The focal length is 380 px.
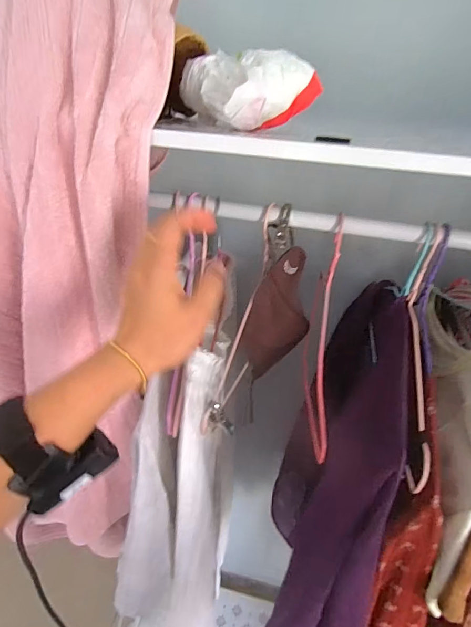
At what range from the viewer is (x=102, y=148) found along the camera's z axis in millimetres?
314

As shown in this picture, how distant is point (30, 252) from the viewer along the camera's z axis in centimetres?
35.0

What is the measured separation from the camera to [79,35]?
0.33 m

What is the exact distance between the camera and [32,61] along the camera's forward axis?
1.045 ft

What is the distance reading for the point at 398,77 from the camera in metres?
1.24

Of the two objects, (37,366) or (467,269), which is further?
(467,269)

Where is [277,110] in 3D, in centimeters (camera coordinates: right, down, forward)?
(3.9, -18.9, 35.3)

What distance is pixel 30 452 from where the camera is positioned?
0.799 feet

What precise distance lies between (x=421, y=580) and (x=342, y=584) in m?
0.08

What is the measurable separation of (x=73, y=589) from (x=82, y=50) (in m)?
1.40

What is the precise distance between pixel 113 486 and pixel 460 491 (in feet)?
1.30

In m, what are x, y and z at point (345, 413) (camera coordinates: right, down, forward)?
(0.133, 0.122, 0.461)

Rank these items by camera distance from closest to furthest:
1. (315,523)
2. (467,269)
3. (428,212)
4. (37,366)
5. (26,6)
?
1. (26,6)
2. (37,366)
3. (315,523)
4. (467,269)
5. (428,212)

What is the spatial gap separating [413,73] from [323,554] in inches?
53.71

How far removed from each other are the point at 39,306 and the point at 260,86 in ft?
0.94

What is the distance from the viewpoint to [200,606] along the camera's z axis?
0.54 meters

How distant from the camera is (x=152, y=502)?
16.56 inches

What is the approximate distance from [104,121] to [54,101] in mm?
53

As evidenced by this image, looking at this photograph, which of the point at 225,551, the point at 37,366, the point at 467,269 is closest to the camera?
the point at 37,366

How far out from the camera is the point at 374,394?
44.9cm

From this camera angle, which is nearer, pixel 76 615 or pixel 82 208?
pixel 82 208

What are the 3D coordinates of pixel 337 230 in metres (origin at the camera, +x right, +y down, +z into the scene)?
(0.121, -0.099, 0.450)

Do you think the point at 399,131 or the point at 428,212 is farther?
the point at 399,131
